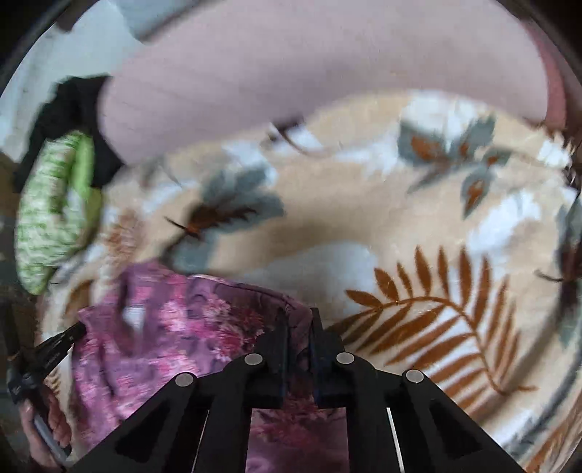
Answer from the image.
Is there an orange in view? no
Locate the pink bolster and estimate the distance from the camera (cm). (309, 66), 16 cm
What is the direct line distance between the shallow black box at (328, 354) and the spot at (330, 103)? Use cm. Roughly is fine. I can't see the shallow black box here.
